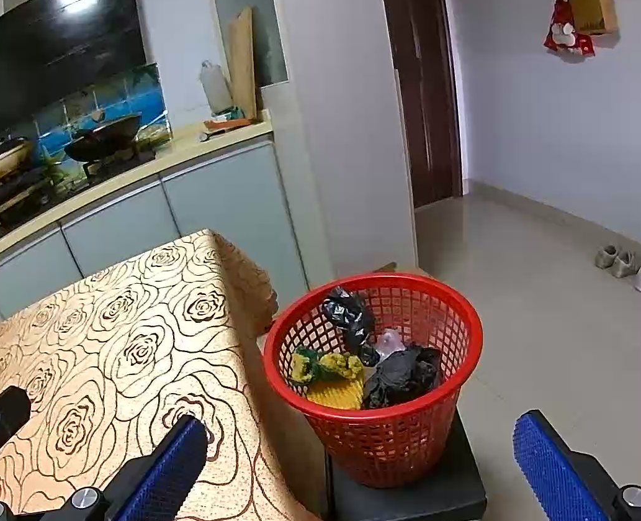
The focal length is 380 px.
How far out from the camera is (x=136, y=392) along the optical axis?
0.335m

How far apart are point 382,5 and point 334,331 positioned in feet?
3.154

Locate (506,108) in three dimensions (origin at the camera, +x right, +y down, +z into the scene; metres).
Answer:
(1.031, -0.909, 1.895)

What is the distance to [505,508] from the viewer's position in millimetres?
678

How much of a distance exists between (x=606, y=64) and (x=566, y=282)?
41.72 inches

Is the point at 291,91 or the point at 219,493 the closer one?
the point at 219,493

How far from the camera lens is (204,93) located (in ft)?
5.121

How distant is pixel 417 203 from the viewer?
233.9 cm

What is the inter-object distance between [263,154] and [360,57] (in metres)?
0.452

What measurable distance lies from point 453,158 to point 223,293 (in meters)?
2.207

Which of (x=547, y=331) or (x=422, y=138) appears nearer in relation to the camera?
(x=547, y=331)

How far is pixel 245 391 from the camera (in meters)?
0.309

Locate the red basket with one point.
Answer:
[373, 377]

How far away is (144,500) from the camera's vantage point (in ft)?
0.217

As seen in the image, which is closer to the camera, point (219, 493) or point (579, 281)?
point (219, 493)

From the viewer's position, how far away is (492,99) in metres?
1.958

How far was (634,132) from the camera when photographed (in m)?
1.218

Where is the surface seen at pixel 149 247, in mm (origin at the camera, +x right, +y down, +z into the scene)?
(-557, -56, 1162)
